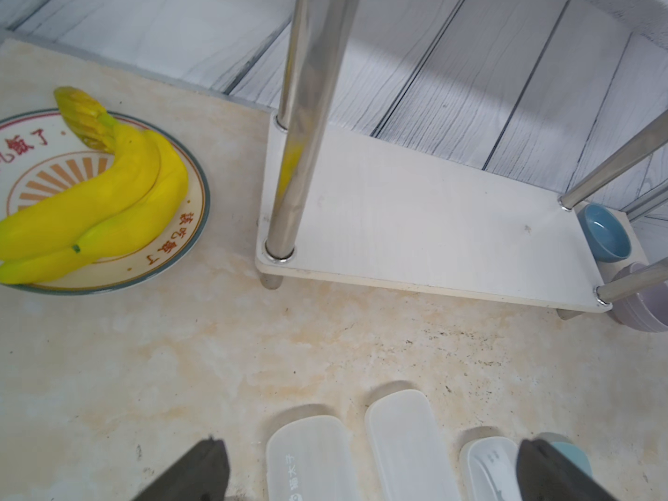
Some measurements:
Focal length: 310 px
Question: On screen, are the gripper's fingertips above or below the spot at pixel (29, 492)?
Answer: above

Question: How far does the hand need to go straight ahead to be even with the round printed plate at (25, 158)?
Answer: approximately 24.5 centimetres

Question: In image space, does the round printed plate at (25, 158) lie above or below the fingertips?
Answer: above

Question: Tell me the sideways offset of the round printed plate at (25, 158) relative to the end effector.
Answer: left 31.5 centimetres

